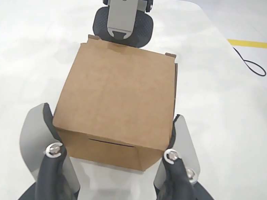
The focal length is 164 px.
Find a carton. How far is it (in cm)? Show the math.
Location: (117, 93)
Endpoints: (61, 91), (173, 118)
Apparent size = sqrt((173 - 61)^2 + (118 - 91)^2) = 115 px
Physical size ≈ 8.0 cm
Depth = focal length * physical size / apparent size = 164 * 8.0 / 115 = 11.4 cm
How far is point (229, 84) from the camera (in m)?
0.273
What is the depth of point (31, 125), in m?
0.094
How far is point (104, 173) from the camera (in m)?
0.167
